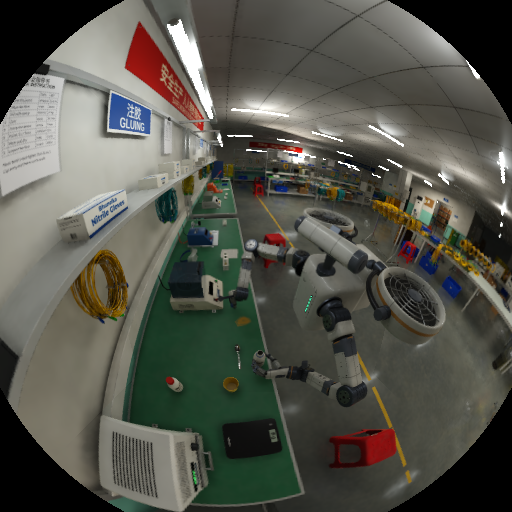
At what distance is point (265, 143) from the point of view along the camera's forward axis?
28.914 ft

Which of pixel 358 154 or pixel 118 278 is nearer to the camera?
pixel 118 278

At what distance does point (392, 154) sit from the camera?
3.727 m

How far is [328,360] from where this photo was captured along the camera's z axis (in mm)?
1450

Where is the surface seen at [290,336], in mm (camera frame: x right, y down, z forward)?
(374, 872, 1715)

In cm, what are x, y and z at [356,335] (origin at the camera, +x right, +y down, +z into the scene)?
(120.9, 95.6, 169.1)

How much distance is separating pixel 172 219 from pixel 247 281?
0.728 metres

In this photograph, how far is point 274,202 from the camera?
20.060 feet

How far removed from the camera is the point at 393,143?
255.8 cm

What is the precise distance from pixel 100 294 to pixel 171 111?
1.583 meters

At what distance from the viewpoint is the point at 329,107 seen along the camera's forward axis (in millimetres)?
1898

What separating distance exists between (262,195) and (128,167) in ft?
21.369

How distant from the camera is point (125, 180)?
0.648 meters

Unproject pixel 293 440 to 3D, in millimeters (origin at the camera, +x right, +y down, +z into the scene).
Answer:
(298, 1467, 789)

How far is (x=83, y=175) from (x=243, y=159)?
33.982ft

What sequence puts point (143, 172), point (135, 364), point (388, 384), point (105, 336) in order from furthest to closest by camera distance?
point (388, 384)
point (143, 172)
point (135, 364)
point (105, 336)

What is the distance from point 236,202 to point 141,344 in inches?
219.53

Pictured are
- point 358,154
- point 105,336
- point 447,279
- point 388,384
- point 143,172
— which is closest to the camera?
point 105,336

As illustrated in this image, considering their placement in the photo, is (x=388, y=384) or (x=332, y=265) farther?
(x=388, y=384)

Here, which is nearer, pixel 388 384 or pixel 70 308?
pixel 70 308

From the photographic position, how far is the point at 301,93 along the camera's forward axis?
5.225ft

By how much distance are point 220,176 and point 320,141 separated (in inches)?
179.67

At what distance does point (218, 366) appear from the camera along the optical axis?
701 millimetres
